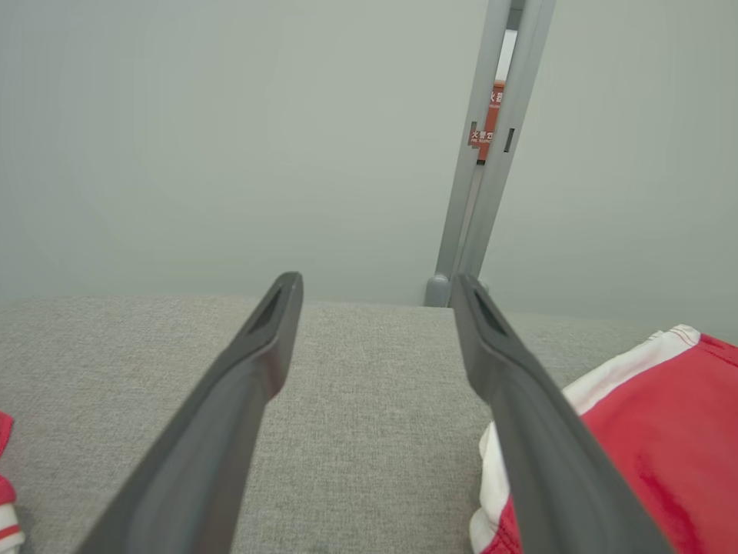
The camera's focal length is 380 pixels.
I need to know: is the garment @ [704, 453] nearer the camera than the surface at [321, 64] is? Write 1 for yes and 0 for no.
1

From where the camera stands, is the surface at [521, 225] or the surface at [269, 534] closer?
surface at [269, 534]

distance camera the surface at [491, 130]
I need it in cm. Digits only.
54.9

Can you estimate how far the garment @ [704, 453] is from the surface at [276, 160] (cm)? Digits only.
55.4

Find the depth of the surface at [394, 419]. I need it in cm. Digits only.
23.3

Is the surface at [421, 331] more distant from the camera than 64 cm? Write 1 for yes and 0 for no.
0

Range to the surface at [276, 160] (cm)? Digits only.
56.0

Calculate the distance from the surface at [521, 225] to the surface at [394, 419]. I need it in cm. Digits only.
48.1

